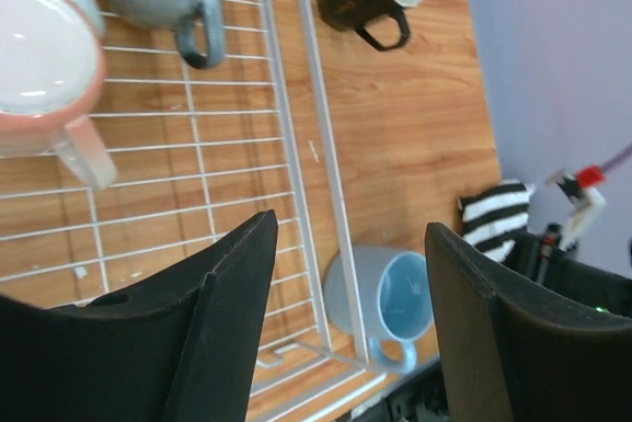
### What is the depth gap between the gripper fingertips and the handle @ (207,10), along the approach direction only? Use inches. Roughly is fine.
Roughly 8 in.

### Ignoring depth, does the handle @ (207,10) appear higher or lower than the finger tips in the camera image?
The handle @ (207,10) is higher in the camera image.

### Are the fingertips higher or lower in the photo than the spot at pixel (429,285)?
In the photo, the fingertips appear higher than the spot at pixel (429,285).

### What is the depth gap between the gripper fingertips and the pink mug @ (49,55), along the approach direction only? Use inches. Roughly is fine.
Roughly 4 in.

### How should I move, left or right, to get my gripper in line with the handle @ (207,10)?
Going by the photo, left.

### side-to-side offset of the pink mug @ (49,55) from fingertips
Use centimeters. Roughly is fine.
About 16 cm to the left, I think.

